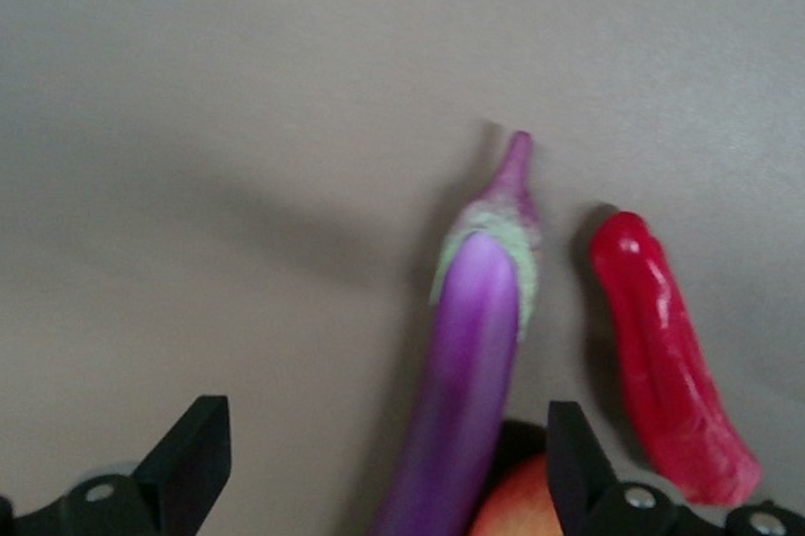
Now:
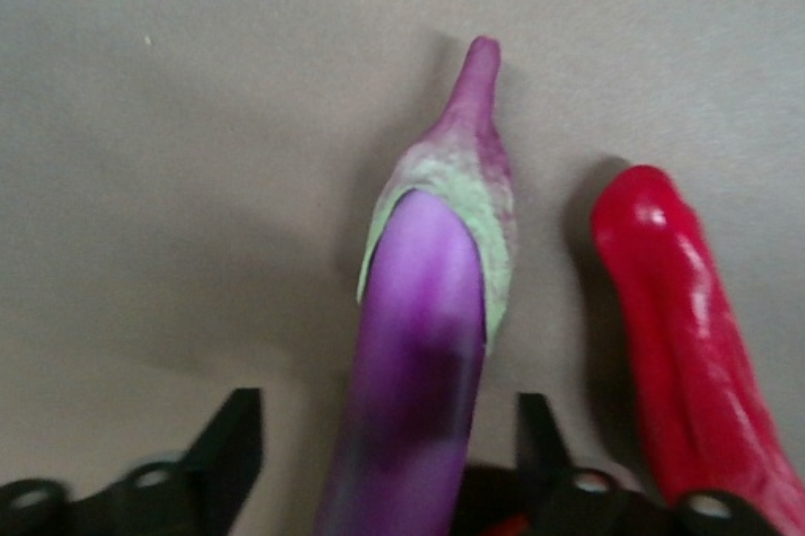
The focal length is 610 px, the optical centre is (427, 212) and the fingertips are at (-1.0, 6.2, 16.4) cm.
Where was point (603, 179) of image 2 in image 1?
[598, 219]
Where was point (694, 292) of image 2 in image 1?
[659, 298]
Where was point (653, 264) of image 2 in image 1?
[632, 279]
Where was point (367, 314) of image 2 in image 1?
[441, 311]
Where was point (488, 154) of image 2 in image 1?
[523, 208]
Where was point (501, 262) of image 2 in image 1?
[531, 278]
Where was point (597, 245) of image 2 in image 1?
[594, 266]
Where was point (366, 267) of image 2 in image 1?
[440, 280]
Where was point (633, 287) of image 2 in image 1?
[618, 295]
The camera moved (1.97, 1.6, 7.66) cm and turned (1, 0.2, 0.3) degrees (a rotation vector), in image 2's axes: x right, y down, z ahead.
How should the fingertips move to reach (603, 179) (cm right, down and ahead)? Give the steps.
Match in image 1: (598, 219)
Lens distortion: small
Corrected for the turn = (598, 219) rotated by (-1, -0.2, -0.3) degrees = (596, 229)
Parallax in y = 229 - 179 = 50 px
Pixels from centre = 229 - 212 = 17 px
Depth = (focal length * move down - pixels from centre * move ahead) / parallax = (610 * 1.6 - 17 * 7.66) / 50 = (976 - 130.22) / 50 = 845.78 / 50 = 16.9 cm
Right of the camera = (x - centre x) * depth / focal length = (603 - 427) * 16.9 / 610 = 4.9 cm
Down from the camera = (y - centre y) * depth / focal length = (179 - 212) * 16.9 / 610 = -0.9 cm
Offset = (right, down, depth) - fingertips = (4.9, -0.9, 16.9) - (-1.0, 6.2, 16.4) = (5.9, -7.1, 0.5) cm
Between the fingers? no
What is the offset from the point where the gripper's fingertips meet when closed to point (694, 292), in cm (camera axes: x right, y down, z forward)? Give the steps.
Match in image 1: (659, 298)
Lens distortion: small
Corrected for the turn = (659, 298) rotated by (-1, -0.2, -0.3) degrees = (658, 308)
Parallax in x = 658 - 694 = -36 px
Pixels from centre = 658 - 427 = 231 px
Depth = (focal length * move right - pixels from centre * move ahead) / parallax = (610 * 1.97 - 231 * 7.66) / (-36) = (1201.7 - 1769.46) / (-36) = -567.76 / (-36) = 15.8 cm
Right of the camera = (x - centre x) * depth / focal length = (694 - 427) * 15.8 / 610 = 6.9 cm
Down from the camera = (y - centre y) * depth / focal length = (292 - 212) * 15.8 / 610 = 2.1 cm
Offset = (right, down, depth) - fingertips = (6.9, 2.1, 15.8) - (-1.0, 6.2, 16.4) = (7.9, -4.1, -0.6) cm
Between the fingers? no
